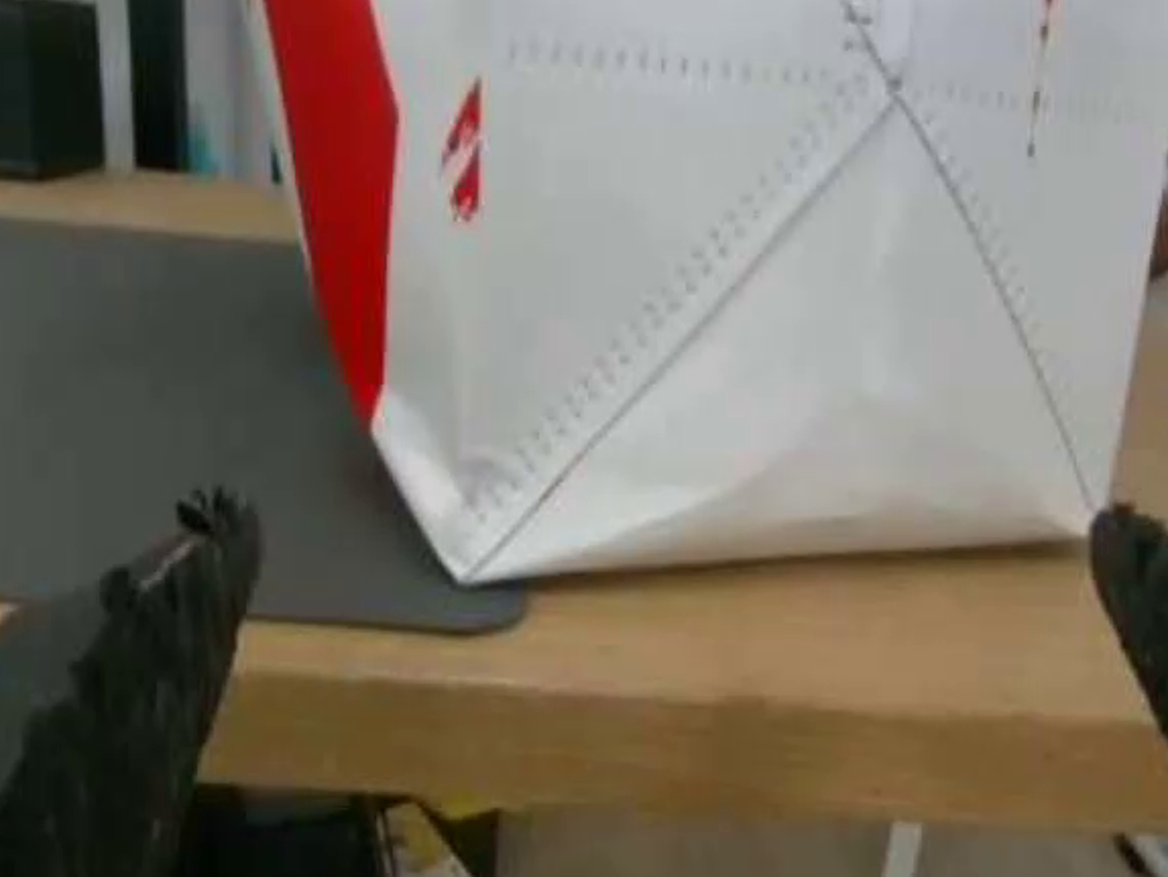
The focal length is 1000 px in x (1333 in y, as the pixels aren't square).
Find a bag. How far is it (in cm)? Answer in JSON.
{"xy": [749, 208], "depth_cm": 22.5}
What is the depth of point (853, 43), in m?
0.223
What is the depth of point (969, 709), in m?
0.203
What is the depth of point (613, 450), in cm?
23.1
